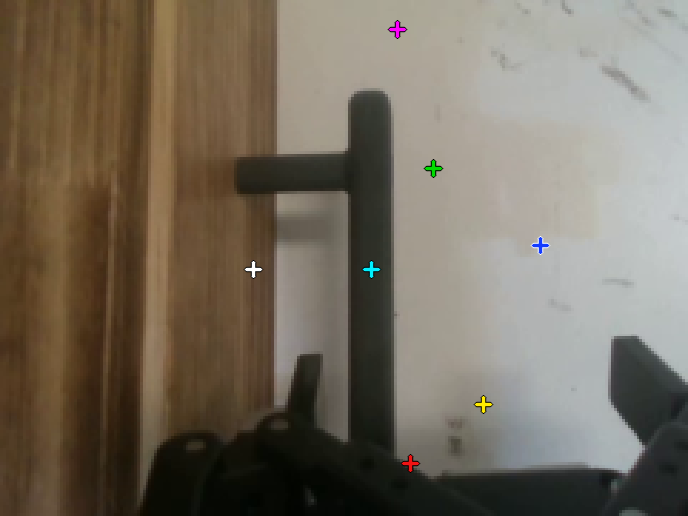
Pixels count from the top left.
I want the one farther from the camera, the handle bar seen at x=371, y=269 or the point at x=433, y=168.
The point at x=433, y=168.
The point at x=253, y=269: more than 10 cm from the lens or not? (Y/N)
Y.
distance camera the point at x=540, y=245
27.3 cm.
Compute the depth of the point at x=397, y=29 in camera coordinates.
29.2 cm.
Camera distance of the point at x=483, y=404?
27.0 cm.
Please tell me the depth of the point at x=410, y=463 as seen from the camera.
27.2 cm.
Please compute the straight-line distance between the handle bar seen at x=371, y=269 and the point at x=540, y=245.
9.6 cm.
